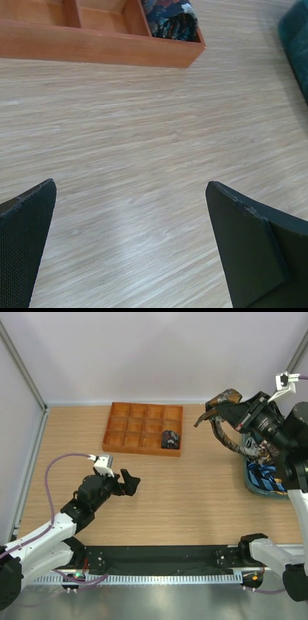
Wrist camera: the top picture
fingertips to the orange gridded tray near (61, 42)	0.20 meters
